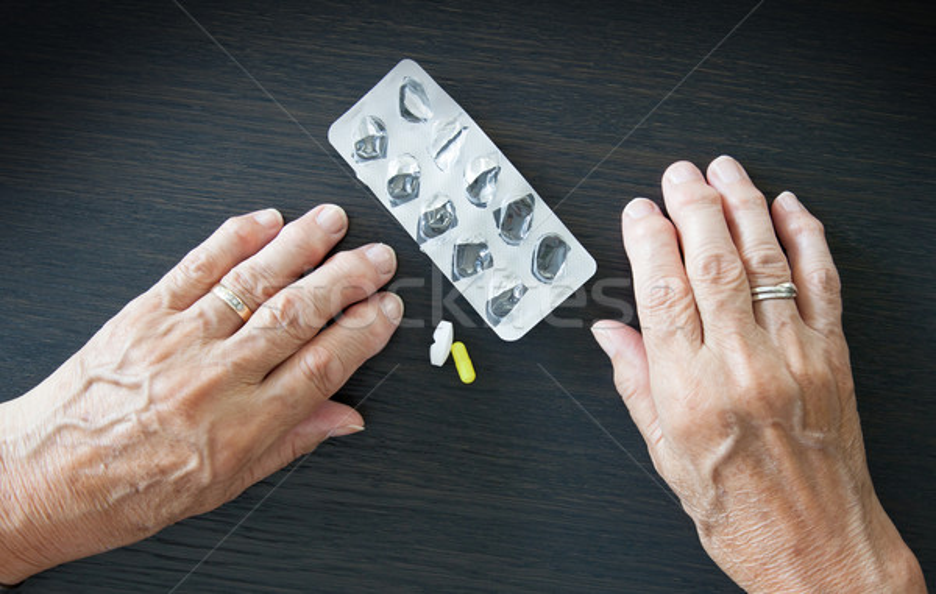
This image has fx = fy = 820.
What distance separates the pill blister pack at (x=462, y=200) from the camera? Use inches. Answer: 11.1
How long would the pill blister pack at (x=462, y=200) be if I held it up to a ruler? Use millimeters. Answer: 97
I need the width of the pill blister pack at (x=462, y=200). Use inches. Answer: 1.6
